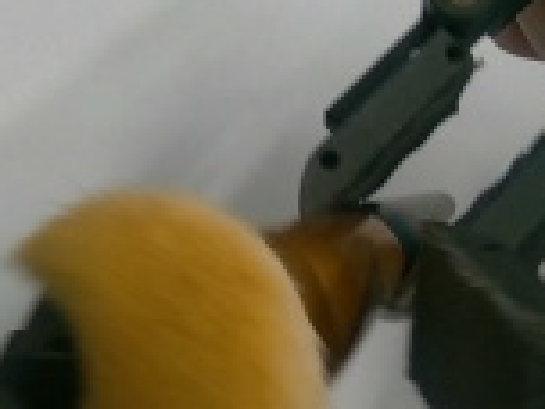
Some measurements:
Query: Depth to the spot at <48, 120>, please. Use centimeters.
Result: 27.2
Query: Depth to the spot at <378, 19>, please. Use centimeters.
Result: 39.0
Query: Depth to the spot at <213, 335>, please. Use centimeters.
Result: 7.9
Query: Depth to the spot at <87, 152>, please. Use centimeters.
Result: 27.0
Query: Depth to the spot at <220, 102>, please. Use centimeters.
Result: 31.2
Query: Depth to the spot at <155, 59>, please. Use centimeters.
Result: 31.3
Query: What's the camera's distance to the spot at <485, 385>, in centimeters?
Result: 8.6
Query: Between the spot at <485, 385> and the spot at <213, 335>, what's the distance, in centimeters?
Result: 3.1
